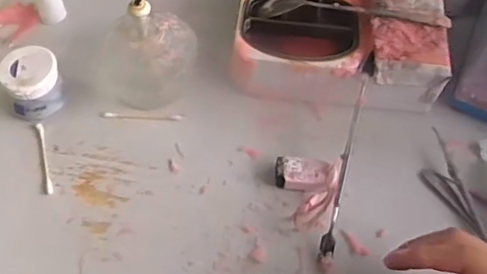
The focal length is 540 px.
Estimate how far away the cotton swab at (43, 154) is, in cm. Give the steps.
Opposite edges: (38, 122), (49, 195)
Physical span ≈ 6.5 cm
Span in pixels = √((49 - 38)² + (195 - 122)²) = 74 px
Depth = focal length × physical span / span in pixels = 540 × 6.5 / 74 = 47.4 cm
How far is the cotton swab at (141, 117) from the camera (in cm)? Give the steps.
Opposite edges: (99, 115), (183, 118)
Physical span ≈ 7.9 cm
Span in pixels = √((183 - 99)² + (118 - 115)²) = 84 px
Depth = focal length × physical span / span in pixels = 540 × 7.9 / 84 = 50.8 cm
